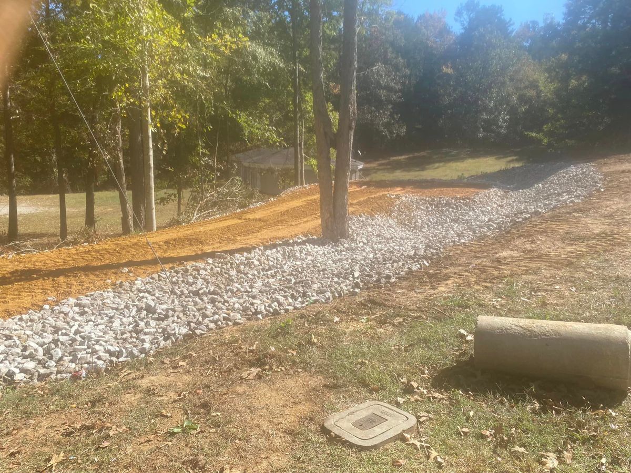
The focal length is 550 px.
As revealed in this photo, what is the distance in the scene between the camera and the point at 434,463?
3844mm

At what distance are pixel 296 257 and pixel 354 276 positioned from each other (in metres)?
1.57

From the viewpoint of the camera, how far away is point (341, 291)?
8.44 m

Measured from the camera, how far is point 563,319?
6277 mm

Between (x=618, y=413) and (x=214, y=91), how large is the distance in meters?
17.6

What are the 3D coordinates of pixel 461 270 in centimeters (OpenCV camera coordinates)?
(252, 58, 941)

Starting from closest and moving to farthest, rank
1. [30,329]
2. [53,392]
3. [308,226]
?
[53,392] < [30,329] < [308,226]

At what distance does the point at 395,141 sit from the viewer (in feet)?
155

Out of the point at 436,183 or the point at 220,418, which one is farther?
the point at 436,183

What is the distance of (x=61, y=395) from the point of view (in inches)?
201

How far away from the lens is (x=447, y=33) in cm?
4834

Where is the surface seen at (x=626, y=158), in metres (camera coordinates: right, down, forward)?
(13.38, -3.34, 23.53)

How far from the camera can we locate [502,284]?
8.12 m

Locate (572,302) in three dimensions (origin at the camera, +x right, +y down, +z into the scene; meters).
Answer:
(3.23, 0.83, 6.86)

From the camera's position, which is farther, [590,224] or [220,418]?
[590,224]

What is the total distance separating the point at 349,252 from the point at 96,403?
272 inches

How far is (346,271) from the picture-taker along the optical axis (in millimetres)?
9531

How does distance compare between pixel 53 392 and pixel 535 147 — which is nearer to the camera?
pixel 53 392

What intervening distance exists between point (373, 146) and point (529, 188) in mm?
26276

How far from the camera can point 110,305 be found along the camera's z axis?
746cm

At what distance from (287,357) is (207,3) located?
19.1 m

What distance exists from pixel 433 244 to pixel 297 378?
7.60m

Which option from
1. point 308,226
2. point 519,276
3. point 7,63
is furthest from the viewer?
point 7,63
